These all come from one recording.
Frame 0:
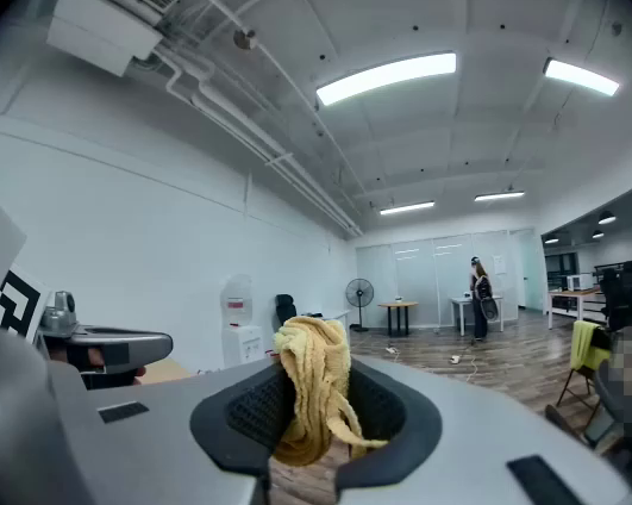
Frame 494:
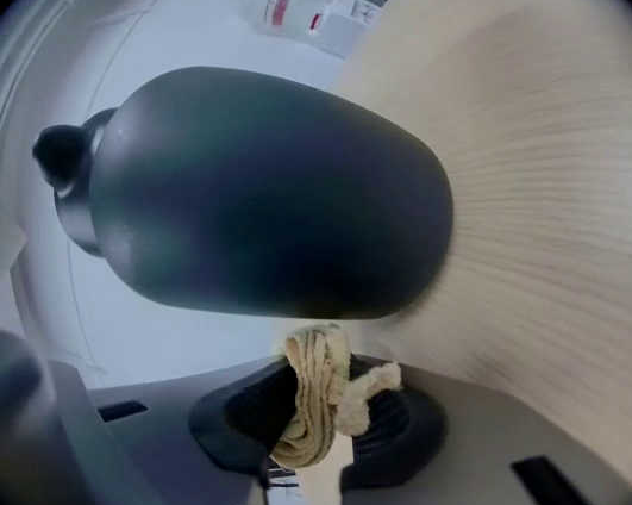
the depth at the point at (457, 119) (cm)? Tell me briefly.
Around 9 centimetres.
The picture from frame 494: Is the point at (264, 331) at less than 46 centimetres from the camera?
No
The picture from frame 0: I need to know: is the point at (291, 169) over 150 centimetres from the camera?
Yes
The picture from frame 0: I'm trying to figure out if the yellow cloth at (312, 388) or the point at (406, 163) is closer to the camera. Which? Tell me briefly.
The yellow cloth at (312, 388) is in front.
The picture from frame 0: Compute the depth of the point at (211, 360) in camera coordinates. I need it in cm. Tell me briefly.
Roughly 149 centimetres from the viewpoint.
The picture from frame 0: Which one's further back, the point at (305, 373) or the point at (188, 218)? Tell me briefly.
Looks like the point at (188, 218).
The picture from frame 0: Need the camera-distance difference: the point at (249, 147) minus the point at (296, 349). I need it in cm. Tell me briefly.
Looks like 172 centimetres.
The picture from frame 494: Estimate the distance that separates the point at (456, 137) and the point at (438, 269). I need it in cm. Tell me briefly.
Looks like 9 centimetres.
